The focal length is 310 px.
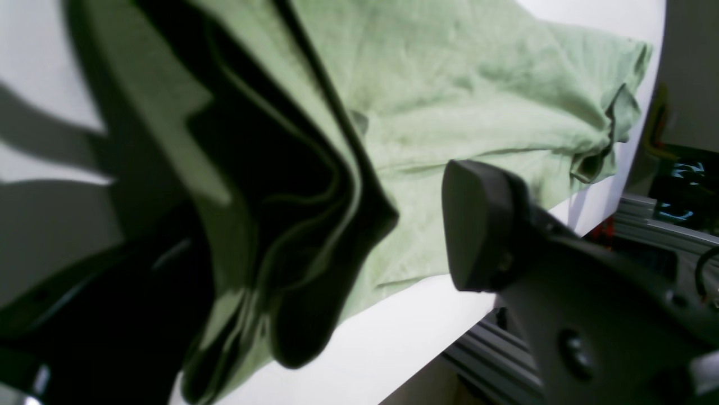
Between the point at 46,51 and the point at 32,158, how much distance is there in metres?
0.028

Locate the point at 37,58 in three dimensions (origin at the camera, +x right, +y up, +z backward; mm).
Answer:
(-84, 38, -76)

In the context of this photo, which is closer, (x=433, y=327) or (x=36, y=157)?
(x=36, y=157)

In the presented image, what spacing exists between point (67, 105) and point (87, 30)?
0.063ft

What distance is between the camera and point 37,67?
76mm

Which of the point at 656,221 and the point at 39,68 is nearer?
the point at 39,68

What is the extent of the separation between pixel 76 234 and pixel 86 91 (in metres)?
0.038

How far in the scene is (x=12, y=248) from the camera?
81 millimetres

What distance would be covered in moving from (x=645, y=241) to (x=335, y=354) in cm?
123.1

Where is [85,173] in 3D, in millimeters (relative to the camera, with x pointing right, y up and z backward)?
(-73, 8, -79)

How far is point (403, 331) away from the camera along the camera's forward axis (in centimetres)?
22.6

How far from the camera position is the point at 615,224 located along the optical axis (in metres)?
1.050

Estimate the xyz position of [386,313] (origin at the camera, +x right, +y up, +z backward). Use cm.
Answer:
(1.3, -6.8, -19.2)

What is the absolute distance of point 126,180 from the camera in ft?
0.278

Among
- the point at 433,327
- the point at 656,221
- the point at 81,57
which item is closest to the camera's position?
the point at 81,57

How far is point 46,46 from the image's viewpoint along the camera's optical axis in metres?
0.076

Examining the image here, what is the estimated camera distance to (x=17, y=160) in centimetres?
7.8

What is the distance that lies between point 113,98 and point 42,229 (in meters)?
0.043

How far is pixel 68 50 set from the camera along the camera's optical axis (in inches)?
2.97

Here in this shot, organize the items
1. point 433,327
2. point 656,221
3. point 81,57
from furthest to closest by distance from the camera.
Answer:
point 656,221, point 433,327, point 81,57

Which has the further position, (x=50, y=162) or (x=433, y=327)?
(x=433, y=327)

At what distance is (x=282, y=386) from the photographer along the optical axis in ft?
0.520
